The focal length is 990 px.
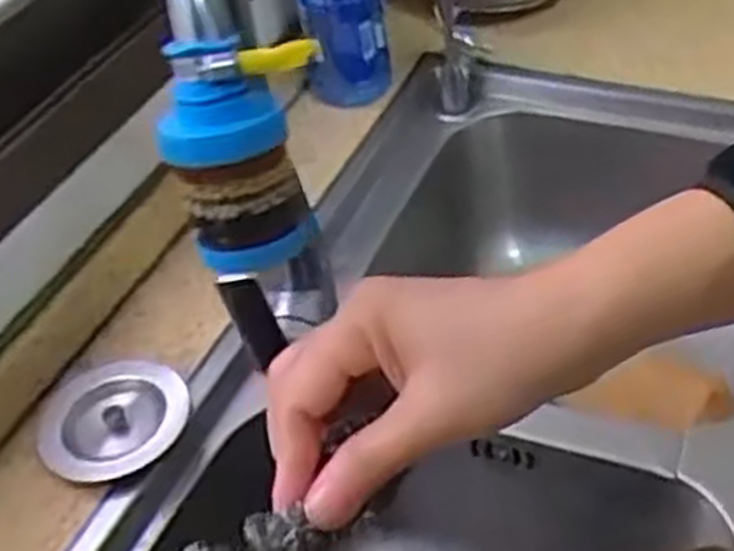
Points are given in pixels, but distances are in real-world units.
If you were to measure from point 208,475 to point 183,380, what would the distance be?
2.47 inches

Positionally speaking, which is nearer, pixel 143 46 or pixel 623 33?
pixel 143 46

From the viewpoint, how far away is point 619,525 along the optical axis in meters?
0.686

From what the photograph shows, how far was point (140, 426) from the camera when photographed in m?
0.648

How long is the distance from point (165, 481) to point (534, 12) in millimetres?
553

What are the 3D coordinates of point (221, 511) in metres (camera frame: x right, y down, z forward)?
(-0.090, 0.150, 0.682)

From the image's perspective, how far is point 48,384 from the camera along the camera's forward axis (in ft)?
2.234

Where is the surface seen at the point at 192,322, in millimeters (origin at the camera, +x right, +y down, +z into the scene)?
(-117, 31, 729)

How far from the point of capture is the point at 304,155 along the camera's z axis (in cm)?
86.3

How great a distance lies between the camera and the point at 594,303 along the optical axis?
34.0 centimetres

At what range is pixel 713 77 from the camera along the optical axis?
3.137 ft

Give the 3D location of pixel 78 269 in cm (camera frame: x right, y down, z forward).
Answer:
(-18.4, -0.7, 69.6)

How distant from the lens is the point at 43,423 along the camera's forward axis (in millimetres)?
659

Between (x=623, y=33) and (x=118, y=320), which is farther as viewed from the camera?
(x=623, y=33)

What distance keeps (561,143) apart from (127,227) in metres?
0.379

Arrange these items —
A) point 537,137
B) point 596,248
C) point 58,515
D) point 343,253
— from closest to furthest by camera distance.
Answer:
1. point 596,248
2. point 58,515
3. point 343,253
4. point 537,137

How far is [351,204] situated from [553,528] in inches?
11.73

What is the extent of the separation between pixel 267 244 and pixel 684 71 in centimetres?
70.9

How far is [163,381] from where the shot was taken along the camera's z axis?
670 mm

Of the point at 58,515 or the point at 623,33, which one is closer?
the point at 58,515

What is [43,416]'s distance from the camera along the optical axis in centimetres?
66.5

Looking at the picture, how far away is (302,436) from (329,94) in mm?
538

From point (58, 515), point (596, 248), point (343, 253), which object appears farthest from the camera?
point (343, 253)
